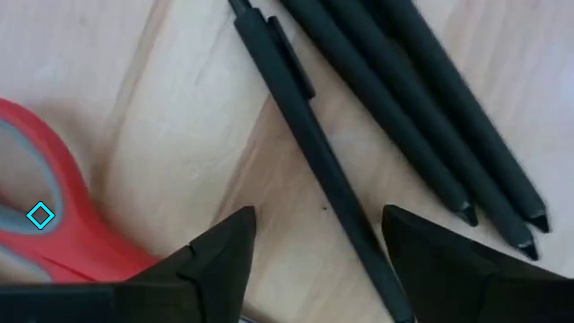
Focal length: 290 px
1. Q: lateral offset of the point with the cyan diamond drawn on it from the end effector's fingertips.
9.1 centimetres to the left
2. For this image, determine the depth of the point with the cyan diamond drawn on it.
9.3 centimetres
